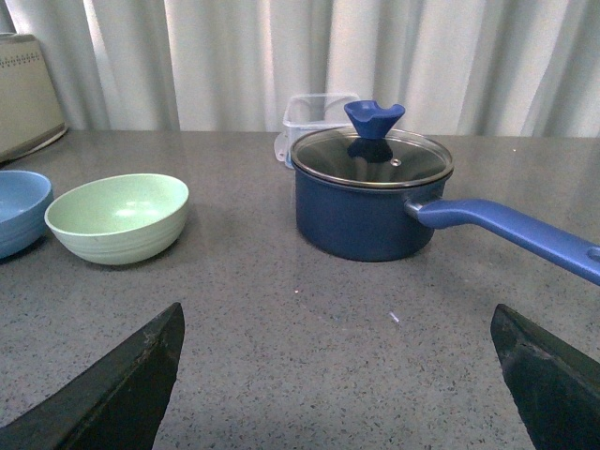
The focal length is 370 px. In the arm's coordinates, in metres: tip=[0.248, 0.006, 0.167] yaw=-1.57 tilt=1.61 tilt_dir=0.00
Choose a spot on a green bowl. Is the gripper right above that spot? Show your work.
Green bowl: pixel (118, 217)
Going straight down, the gripper lands: below the picture
Gap right in the picture ≈ -0.224 m
Gap up in the picture ≈ 0.312 m
Picture right, in the arm's axes = (cos(yaw), sin(yaw)) = (cos(-1.57), sin(-1.57)) = (0.001, -1.000)
Picture up, in the arm's axes = (-sin(yaw), cos(yaw)) = (1.000, 0.001)
Move = gap right · picture right + gap up · picture up = -0.224 · (0.001, -1.000) + 0.312 · (1.000, 0.001) = (0.312, 0.224) m
New position = tip + move = (0.248, 0.006) + (0.312, 0.224) = (0.560, 0.230) m
Length of the move = √(0.312² + 0.224²) = 0.384 m
Lined up (within 0.02 m)? 0.384 ≥ 0.02, so no
